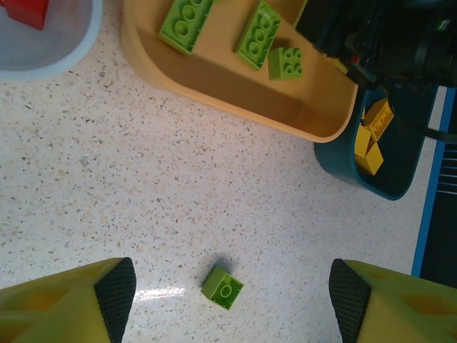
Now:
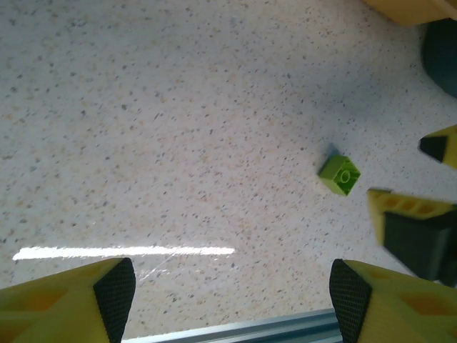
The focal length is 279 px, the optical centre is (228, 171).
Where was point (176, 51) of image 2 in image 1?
[11, 203]
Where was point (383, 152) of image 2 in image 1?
[278, 247]
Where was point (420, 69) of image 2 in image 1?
[312, 163]
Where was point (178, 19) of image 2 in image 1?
[12, 170]
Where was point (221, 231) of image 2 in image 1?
out of view
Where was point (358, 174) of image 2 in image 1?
[241, 285]
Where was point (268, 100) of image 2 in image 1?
[135, 228]
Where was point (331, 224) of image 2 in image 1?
[221, 329]
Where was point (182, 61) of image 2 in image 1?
[19, 211]
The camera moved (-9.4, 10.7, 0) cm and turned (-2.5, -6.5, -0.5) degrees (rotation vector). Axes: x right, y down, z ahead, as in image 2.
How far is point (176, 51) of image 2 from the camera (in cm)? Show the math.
Match in image 1: (11, 203)
Lens distortion: small
With the camera's turn undone = (11, 203) rotated by (2.5, 6.5, 0.5) degrees = (58, 187)
Disparity in y = 187 - 51 = 136 px
Pixels from centre = 187 - 171 = 16 px
Depth = (focal length * move down - pixels from centre * move ahead) / disparity = (279 * 10.7 - 16 * 0) / 136 = (2985.3 - 0) / 136 = 2985.3 / 136 = 22.0 cm
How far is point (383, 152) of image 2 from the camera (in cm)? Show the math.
Match in image 1: (278, 247)
Lens distortion: small
With the camera's turn undone = (278, 247) rotated by (2.5, 6.5, 0.5) degrees = (310, 237)
Disparity in y = 237 - 152 = 85 px
Pixels from centre = 237 - 171 = 66 px
Depth = (focal length * move down - pixels from centre * move ahead) / disparity = (279 * 10.7 - 66 * 0) / 85 = (2985.3 - 0) / 85 = 2985.3 / 85 = 35.1 cm
